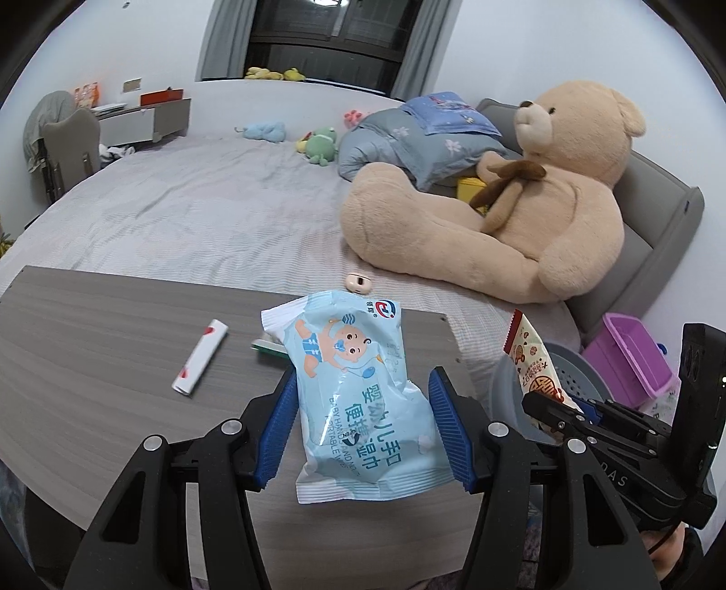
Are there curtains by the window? Yes, grey ones.
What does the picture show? A gripper holding a light blue packet over a table, with a bed and a giant teddy bear behind it.
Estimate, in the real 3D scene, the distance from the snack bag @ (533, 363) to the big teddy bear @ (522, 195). about 65.7 cm
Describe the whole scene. A black gripper with blue pads holds a light blue packet above a grey-brown wooden surface in a bedroom. Behind it is a bed with pale bedding, a huge tan teddy bear and a few small soft toys. Another gripper at the right holds a smaller packet near a grey basket and a pink bin.
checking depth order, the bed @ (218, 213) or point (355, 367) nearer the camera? point (355, 367)
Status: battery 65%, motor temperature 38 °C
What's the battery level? The battery is at 65%.
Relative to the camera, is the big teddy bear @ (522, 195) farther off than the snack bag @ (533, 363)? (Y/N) Y
